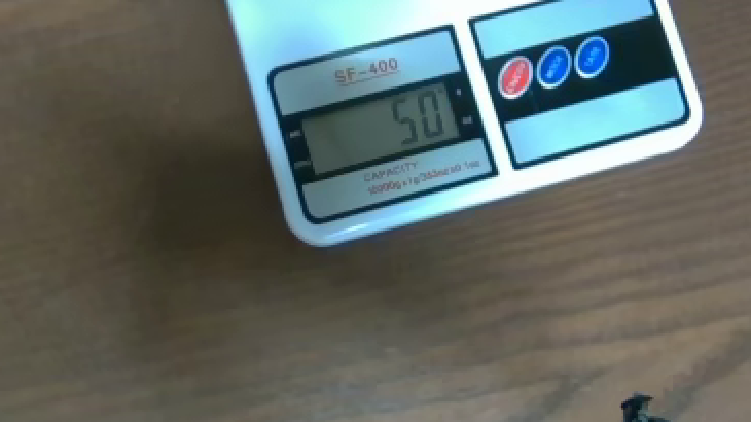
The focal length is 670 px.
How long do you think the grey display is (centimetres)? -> About 5.0 cm.
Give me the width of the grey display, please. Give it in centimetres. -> About 2.0 cm.
